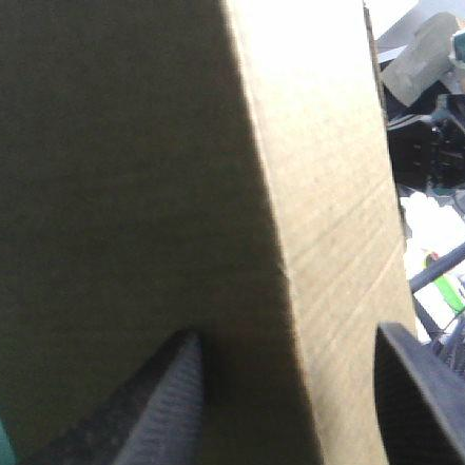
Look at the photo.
**Would moving the gripper 0.8 inches in its pointing direction leave it still before the box located at (x=108, y=158)? Answer in JSON.**
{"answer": false}

**How far do I need to slide sideways to line up with the box located at (x=108, y=158)? I need it in inches. Answer in JSON. Count right as positive.**
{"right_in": -1.5}

**Up or down relative to the camera picture to get the arm pointing at the box located at (x=108, y=158)? Answer in JSON.**
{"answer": "up"}

